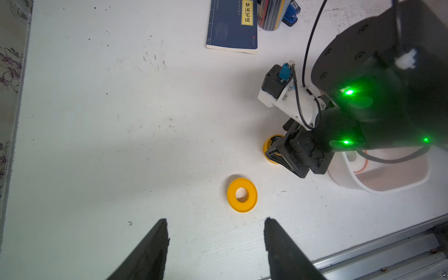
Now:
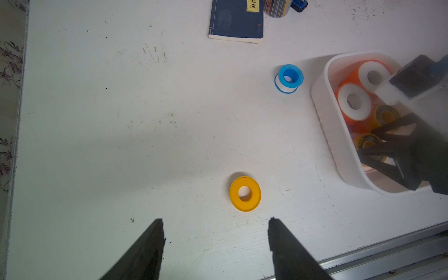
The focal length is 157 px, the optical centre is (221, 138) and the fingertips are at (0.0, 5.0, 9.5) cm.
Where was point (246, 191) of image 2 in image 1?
[243, 193]
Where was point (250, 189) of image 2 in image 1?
[246, 191]
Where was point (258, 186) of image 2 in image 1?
[255, 187]
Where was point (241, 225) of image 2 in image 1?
[239, 227]
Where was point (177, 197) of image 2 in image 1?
[176, 200]
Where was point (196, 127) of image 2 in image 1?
[194, 131]
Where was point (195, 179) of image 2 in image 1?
[193, 182]
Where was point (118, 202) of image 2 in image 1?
[116, 205]
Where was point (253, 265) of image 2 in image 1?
[250, 266]
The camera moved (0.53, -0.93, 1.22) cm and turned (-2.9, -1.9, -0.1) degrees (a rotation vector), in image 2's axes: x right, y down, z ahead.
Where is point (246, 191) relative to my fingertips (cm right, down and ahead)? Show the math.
Same point in image 1: (243, 193)
Lens distortion: small
Corrected for the turn = (243, 193) rotated by (2.9, 1.9, 0.1) degrees = (248, 185)
Parallax in y = 185 - 191 = -6 px, too small to triangulate
Depth ≈ 29.3 cm
Right of the camera ≈ 4.7 cm
Down from the camera ≈ 9.4 cm
Offset = (right, down, depth) - fingertips = (4.7, 9.4, 29.3) - (0.0, 5.0, 9.5) = (4.7, 4.4, 19.8) cm
Is that point where the fingertips would close? no
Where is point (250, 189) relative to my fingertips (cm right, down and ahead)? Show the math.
Same point in image 1: (246, 191)
Lens distortion: small
Corrected for the turn = (246, 191) rotated by (2.9, 1.9, 0.1) degrees = (251, 183)
Parallax in y = 183 - 189 = -6 px, too small to triangulate
Depth ≈ 28.7 cm
Right of the camera ≈ 5.2 cm
Down from the camera ≈ 8.9 cm
Offset = (right, down, depth) - fingertips = (5.2, 8.9, 28.7) - (0.0, 5.0, 9.5) = (5.2, 3.9, 19.2) cm
Is that point where the fingertips would close? no
